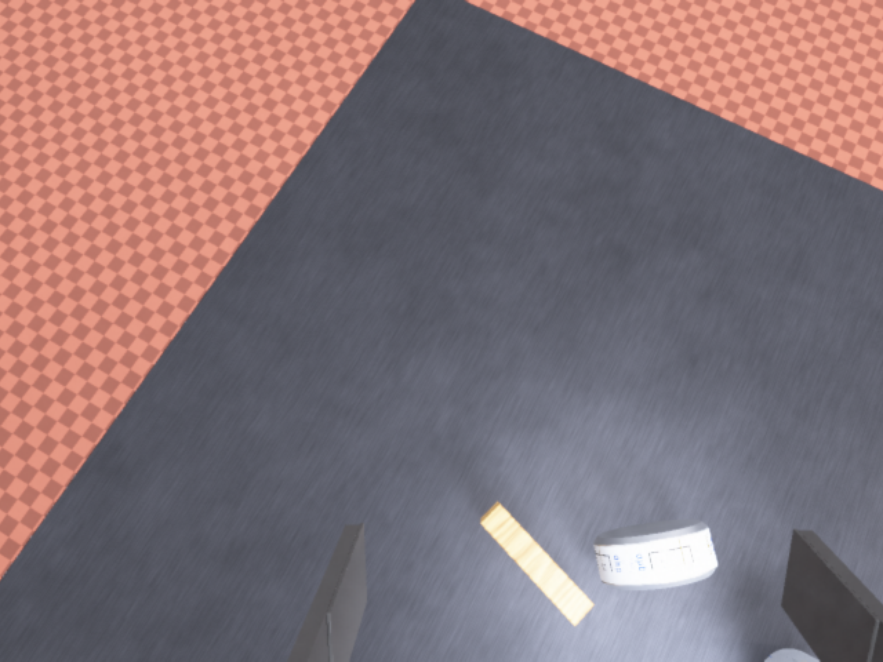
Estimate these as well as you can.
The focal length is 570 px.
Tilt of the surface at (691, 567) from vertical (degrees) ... 72
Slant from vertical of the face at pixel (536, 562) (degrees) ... 90
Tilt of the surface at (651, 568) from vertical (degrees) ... 71
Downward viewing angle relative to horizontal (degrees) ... 74
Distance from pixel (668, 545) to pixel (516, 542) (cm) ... 10
